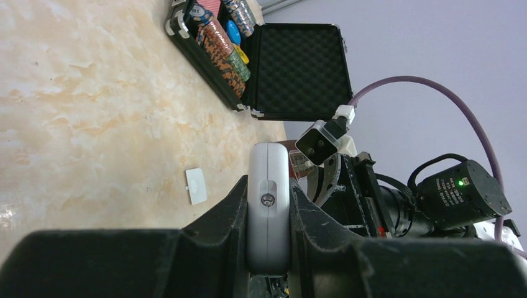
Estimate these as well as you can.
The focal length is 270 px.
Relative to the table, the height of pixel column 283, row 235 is 21 centimetres.
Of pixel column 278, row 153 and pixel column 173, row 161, pixel column 173, row 161 is lower.
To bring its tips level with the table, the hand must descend 19 centimetres.
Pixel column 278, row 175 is 20 centimetres above the table.
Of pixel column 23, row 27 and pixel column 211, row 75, pixel column 211, row 75 is higher.
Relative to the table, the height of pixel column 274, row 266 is 20 centimetres.
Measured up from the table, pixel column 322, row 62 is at 18 centimetres.
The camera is 24 centimetres above the table.
